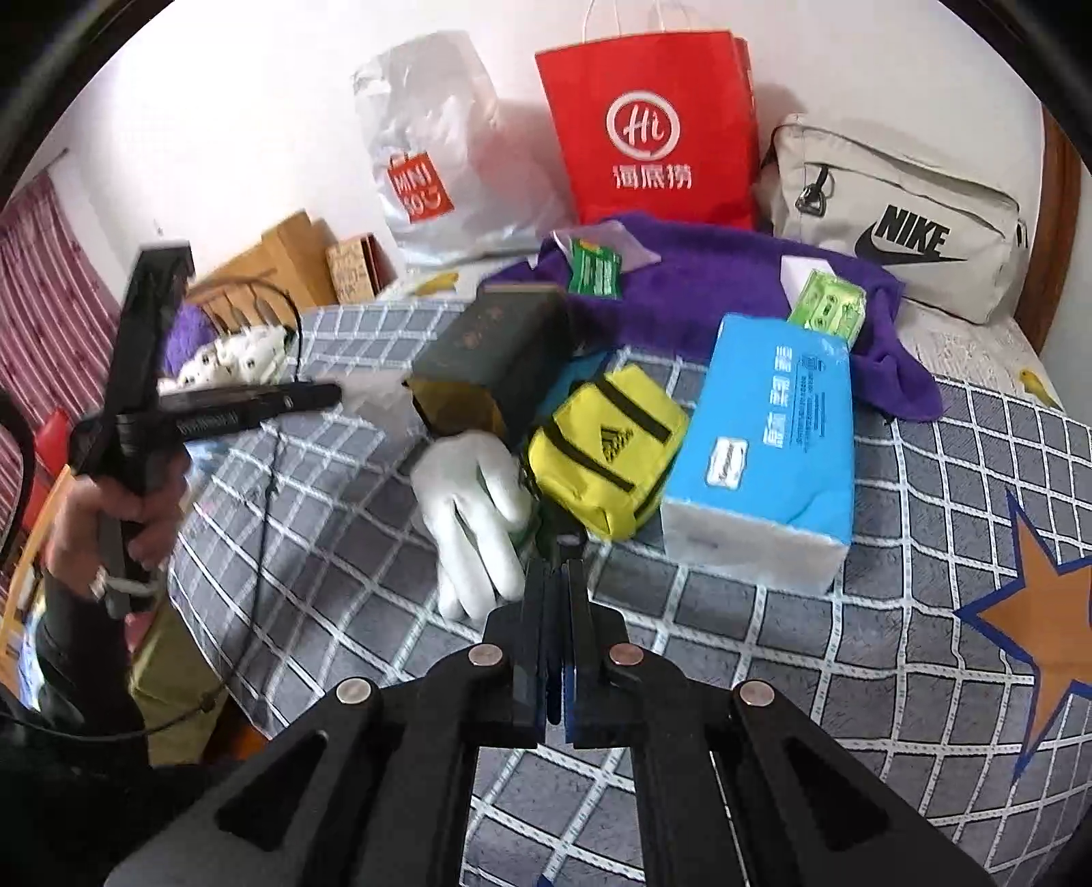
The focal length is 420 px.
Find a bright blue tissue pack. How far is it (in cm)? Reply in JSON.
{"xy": [759, 484], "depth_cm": 16.3}
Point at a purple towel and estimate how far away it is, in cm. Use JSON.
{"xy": [714, 269], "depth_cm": 39.0}
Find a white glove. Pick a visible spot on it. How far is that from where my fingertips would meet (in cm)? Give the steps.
Where the fingertips would meet: pixel (558, 580), depth ≈ 12.9 cm
White glove: pixel (471, 500), depth ≈ 21.9 cm
Forward = object depth - fingertip depth = 21.9 - 12.9 = 9.0 cm
Right of the fingertips ≈ -4.5 cm
Down from the fingertips ≈ -1.7 cm
Distance = √(forward² + right² + down²) = √(9.0² + (-4.5)² + (-1.7)²) = 10.2 cm
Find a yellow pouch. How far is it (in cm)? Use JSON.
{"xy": [605, 454], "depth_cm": 23.4}
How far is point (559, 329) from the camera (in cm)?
30.5
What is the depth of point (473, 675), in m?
0.07
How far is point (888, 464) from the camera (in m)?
0.21
